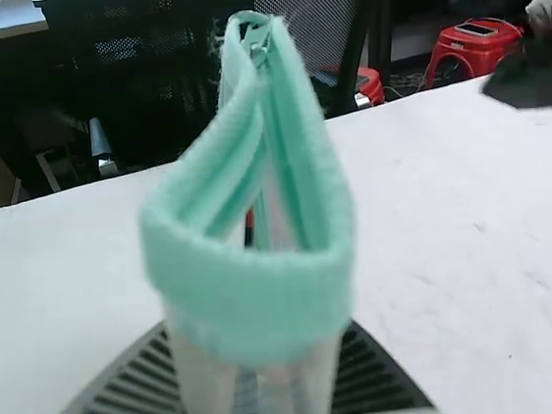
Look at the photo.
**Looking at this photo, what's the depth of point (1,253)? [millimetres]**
425 millimetres

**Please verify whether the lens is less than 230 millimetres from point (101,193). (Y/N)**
N

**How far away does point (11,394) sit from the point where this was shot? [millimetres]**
293 millimetres

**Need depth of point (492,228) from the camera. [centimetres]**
32.6 centimetres

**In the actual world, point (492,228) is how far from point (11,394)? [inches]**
13.9 inches

